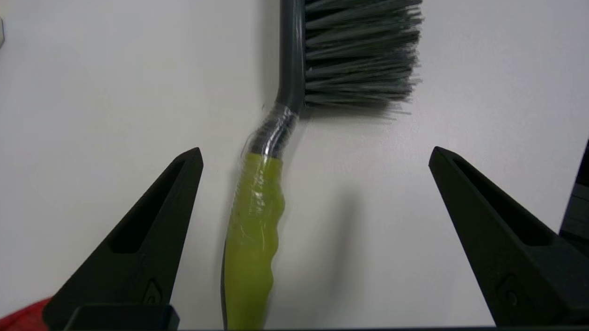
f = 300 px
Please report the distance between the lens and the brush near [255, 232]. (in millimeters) 155 millimeters
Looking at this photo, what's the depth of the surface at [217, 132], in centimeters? 19.0 centimeters
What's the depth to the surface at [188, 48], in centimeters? 19.6 centimeters
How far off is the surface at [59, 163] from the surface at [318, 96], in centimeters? 17.0 centimeters
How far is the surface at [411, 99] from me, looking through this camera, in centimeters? 18.7 centimeters
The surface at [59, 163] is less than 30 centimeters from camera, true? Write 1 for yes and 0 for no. 1
